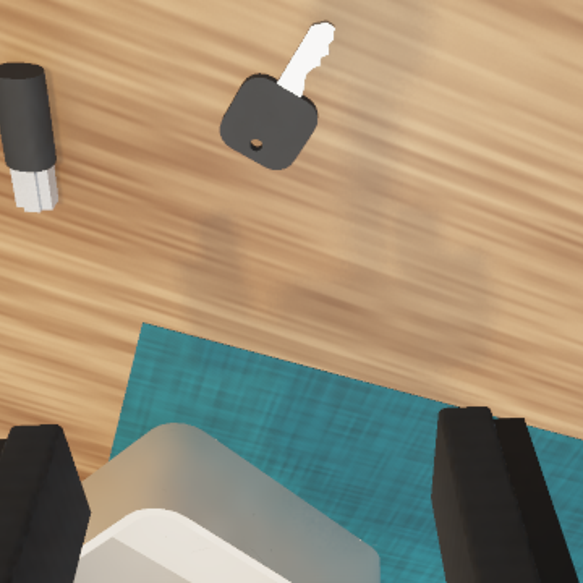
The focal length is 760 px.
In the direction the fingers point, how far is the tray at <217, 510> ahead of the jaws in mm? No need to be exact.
113 mm
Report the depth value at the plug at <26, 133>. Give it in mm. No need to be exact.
227 mm
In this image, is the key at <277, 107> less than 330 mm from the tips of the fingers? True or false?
True
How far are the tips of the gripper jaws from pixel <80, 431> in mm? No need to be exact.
232 mm
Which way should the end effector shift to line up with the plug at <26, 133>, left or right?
Left
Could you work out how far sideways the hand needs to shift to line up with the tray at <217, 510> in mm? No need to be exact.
Left 26 mm
